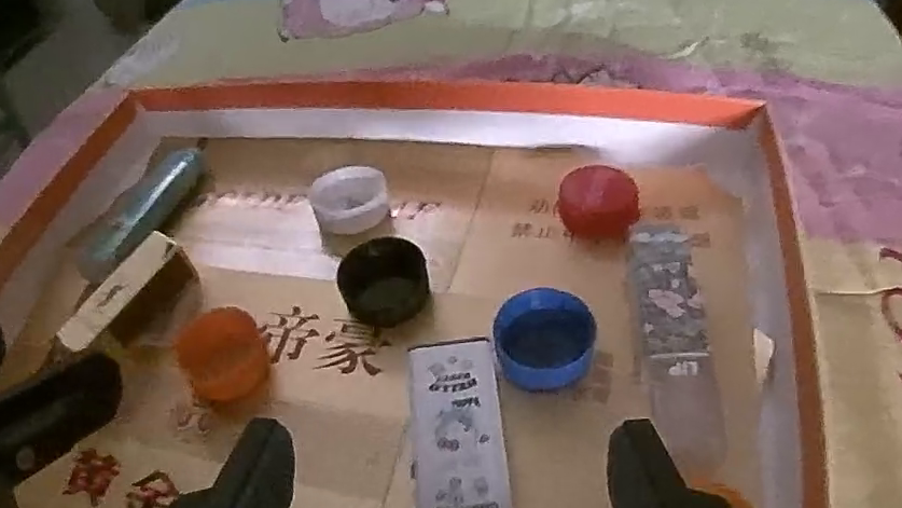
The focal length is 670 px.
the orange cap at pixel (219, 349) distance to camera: 20 cm
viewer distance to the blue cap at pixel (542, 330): 20 cm
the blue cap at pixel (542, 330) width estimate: 3 cm
